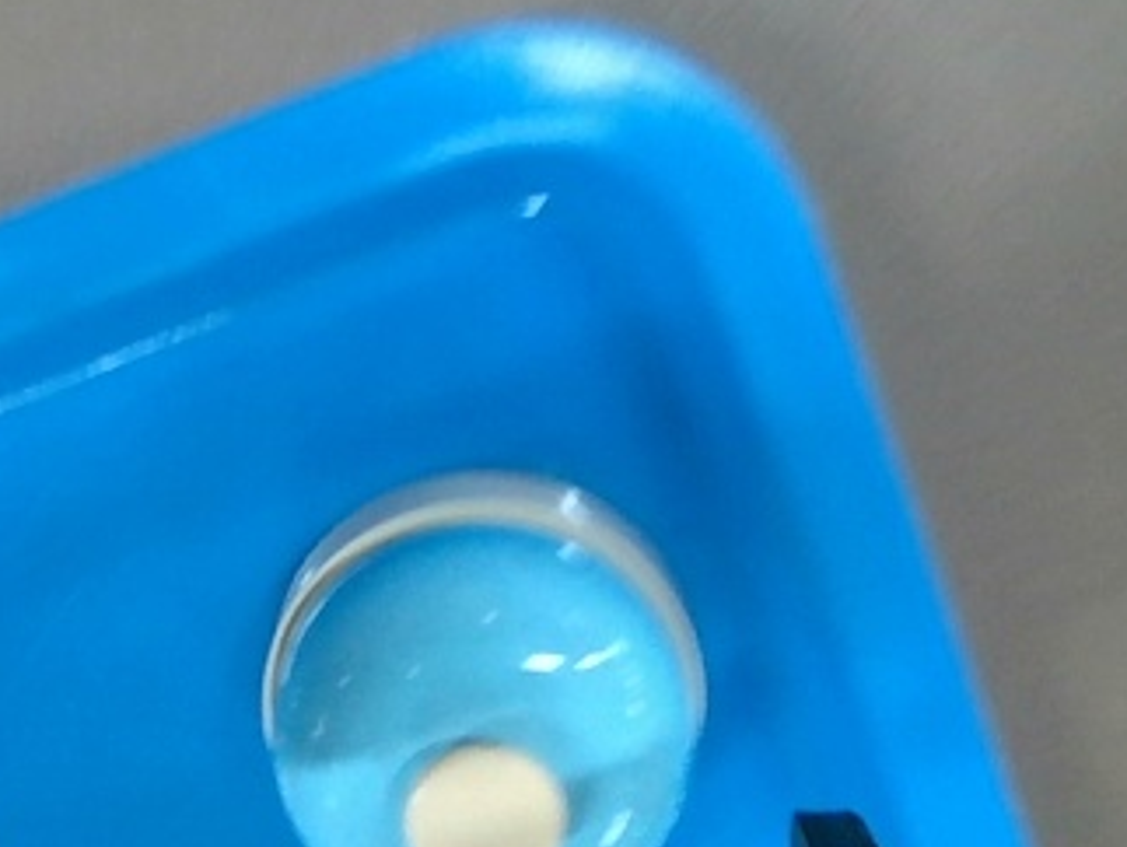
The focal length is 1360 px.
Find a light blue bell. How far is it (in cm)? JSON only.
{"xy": [484, 712], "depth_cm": 17.2}
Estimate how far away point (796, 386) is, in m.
0.168
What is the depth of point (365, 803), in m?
0.173
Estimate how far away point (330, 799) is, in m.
0.175
